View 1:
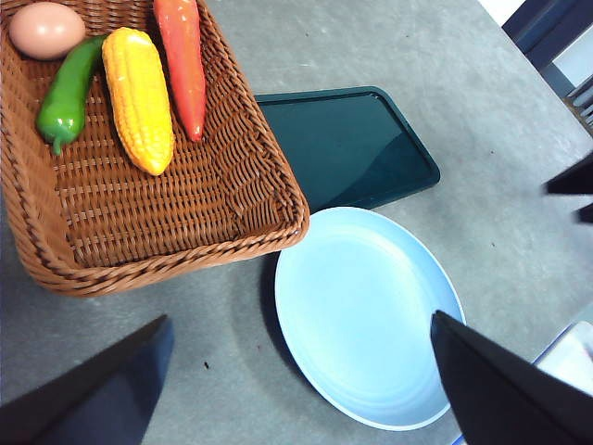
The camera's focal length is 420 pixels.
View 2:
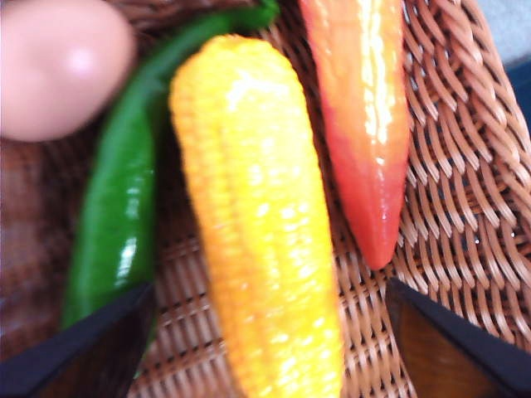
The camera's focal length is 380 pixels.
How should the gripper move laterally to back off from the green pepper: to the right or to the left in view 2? right
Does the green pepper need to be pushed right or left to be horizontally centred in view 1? right
